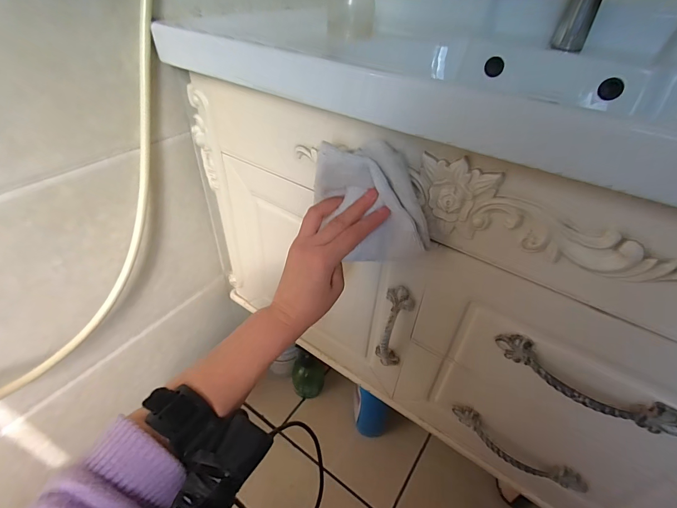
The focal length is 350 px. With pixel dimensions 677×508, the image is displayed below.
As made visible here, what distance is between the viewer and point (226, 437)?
0.265 metres

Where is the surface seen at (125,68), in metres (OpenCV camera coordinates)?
(-0.258, -0.224, 0.419)

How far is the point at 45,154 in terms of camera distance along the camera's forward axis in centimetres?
39.5

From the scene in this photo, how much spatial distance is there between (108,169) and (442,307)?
0.460 meters

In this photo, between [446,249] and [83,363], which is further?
[83,363]

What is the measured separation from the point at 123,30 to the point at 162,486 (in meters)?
0.472

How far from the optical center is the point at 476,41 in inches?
21.33

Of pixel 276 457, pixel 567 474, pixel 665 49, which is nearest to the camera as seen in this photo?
pixel 567 474

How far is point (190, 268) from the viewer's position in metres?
0.647

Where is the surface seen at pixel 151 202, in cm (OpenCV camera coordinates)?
(-28.3, -7.8, 52.4)

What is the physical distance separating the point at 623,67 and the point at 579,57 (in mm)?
60

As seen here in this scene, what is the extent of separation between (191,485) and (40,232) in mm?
370

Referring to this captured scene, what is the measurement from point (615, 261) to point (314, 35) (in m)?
0.584

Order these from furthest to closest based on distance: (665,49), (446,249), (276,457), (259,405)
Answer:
1. (259,405)
2. (276,457)
3. (665,49)
4. (446,249)

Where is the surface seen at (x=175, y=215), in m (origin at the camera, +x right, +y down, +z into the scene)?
(-0.264, -0.063, 0.561)

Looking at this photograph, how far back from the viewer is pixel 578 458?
0.430 m

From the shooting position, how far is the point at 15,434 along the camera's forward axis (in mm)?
502

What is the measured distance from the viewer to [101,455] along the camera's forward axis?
0.237 m

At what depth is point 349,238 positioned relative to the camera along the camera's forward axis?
339 mm

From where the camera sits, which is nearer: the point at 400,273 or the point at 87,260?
the point at 400,273

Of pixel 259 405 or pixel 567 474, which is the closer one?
pixel 567 474

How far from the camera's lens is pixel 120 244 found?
50.9cm

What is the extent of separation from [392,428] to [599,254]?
2.357ft
